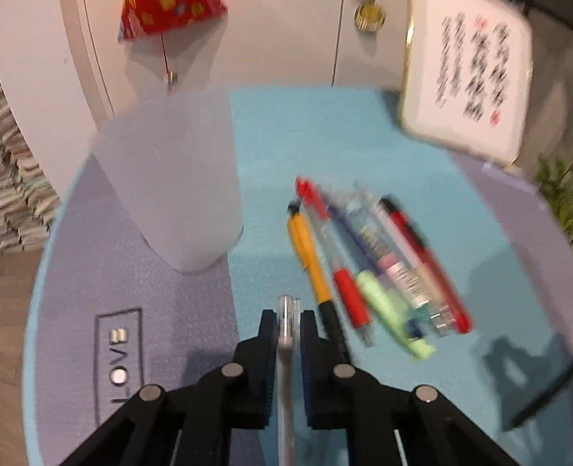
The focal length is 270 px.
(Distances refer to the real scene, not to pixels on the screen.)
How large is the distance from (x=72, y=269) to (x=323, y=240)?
0.204 metres

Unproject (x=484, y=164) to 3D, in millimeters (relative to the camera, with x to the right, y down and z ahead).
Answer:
(254, -93, 268)

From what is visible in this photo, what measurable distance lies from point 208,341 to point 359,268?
0.107 meters

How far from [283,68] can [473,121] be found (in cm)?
41.5

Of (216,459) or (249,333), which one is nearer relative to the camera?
(216,459)

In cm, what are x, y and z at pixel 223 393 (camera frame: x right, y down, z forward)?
(-1.8, 4.6, 6.5)

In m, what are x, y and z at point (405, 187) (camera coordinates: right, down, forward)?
(0.109, -0.043, 0.228)

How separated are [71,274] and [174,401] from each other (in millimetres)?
173

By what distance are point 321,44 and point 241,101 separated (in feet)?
1.021

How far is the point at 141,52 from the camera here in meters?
0.407

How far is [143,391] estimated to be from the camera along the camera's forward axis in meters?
0.062

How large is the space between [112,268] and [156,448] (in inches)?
6.28

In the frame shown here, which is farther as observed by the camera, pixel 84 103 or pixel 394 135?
pixel 84 103

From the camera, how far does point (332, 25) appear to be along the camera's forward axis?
1.428ft

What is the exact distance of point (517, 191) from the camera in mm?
244

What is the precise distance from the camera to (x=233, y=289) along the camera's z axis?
0.538 feet

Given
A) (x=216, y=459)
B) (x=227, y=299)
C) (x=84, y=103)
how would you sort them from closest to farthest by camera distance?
(x=216, y=459)
(x=227, y=299)
(x=84, y=103)

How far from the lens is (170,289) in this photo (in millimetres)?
162

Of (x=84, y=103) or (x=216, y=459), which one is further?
(x=84, y=103)

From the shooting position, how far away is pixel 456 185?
0.237 metres

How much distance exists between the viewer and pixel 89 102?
1.350 feet

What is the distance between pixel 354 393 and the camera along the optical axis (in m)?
0.064

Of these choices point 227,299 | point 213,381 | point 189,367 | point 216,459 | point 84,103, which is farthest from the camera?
point 84,103
